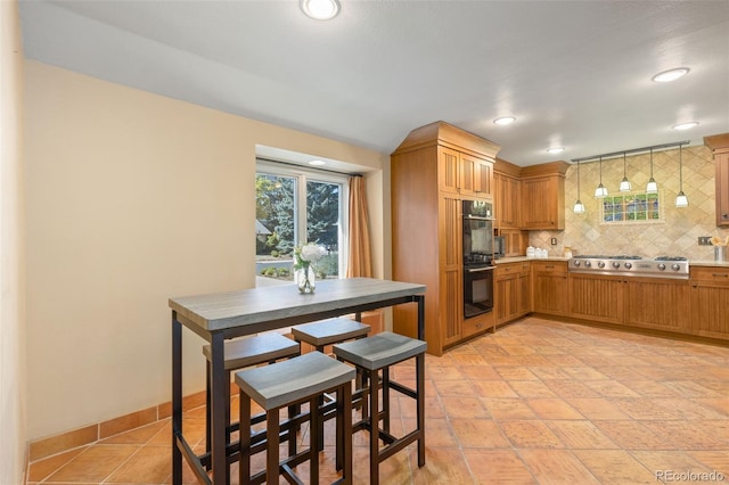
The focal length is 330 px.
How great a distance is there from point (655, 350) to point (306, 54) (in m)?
4.49

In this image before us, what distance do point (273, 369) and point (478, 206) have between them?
124 inches

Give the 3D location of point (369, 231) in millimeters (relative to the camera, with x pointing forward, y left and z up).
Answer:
(3896, -61, 130)

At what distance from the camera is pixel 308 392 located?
4.27 ft

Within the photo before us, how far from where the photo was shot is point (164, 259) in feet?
7.42

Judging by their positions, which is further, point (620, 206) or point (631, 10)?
point (620, 206)

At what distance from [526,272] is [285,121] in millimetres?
4051

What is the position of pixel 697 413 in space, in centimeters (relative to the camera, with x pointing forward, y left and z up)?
(224, -230, -118)

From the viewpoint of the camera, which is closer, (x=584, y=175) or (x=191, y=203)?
(x=191, y=203)

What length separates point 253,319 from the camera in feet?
4.37

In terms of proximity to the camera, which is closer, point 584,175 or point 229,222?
point 229,222

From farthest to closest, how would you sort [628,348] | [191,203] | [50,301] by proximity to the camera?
1. [628,348]
2. [191,203]
3. [50,301]

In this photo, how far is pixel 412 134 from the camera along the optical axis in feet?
11.5

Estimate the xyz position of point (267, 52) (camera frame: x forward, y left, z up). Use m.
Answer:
(2.03, 0.61, 1.18)

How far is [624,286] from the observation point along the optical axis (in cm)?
420

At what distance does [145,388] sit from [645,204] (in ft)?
19.9

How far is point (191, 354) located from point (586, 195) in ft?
18.4

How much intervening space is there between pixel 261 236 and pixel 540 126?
3.12m

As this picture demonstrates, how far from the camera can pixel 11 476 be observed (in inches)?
49.7

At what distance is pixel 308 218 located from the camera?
3615mm

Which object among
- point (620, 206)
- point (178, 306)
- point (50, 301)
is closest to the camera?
point (178, 306)

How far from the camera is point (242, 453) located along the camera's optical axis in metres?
1.40

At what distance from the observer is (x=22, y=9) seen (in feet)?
5.28
